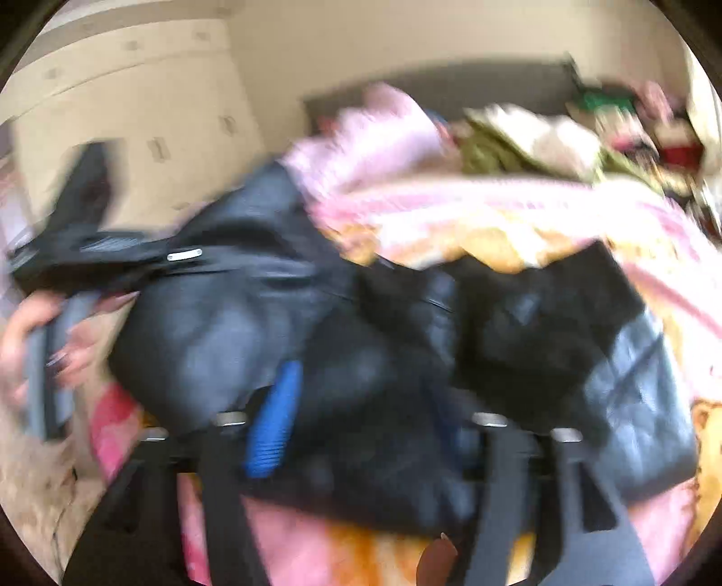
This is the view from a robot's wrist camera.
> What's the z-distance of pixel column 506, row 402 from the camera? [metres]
roughly 0.163 m
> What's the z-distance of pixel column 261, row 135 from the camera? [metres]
roughly 2.456 m
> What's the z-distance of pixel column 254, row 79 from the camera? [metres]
roughly 2.042 m
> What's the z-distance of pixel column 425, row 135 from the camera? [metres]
roughly 0.937 m
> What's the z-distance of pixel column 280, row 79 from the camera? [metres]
roughly 1.968 m
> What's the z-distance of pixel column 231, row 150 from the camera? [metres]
roughly 2.185 m
